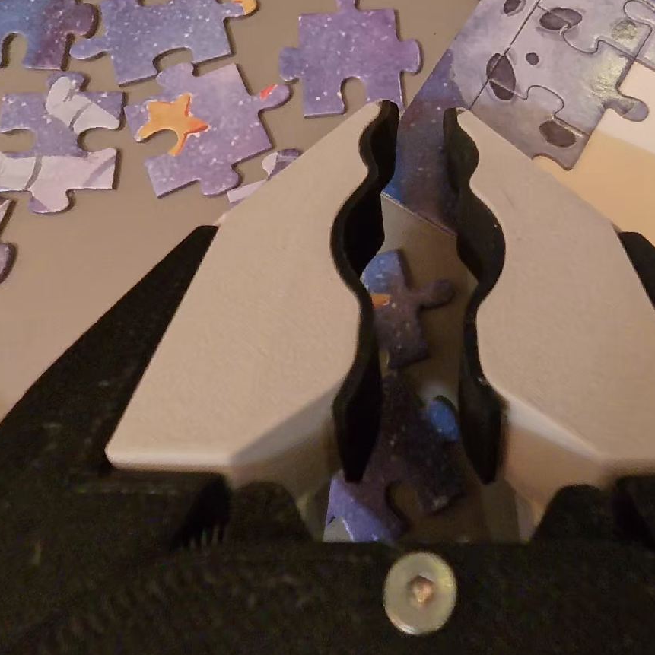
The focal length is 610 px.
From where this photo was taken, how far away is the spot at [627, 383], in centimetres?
The z-distance from the camera to the spot at [627, 383] is 7.1 centimetres.
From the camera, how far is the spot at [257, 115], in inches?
Seen from the camera, the spot at [257, 115] lies at a depth of 6.3 inches.
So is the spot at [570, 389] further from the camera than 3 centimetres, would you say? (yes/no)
yes
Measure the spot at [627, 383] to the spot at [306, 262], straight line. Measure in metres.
A string stretched from the spot at [627, 383] to the spot at [306, 262] would measure 0.046 metres.
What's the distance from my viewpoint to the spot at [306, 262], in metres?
The spot at [306, 262] appears at a camera distance of 0.091 metres.
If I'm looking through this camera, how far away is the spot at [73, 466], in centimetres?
From the lens, the spot at [73, 466] is about 7.4 centimetres away.
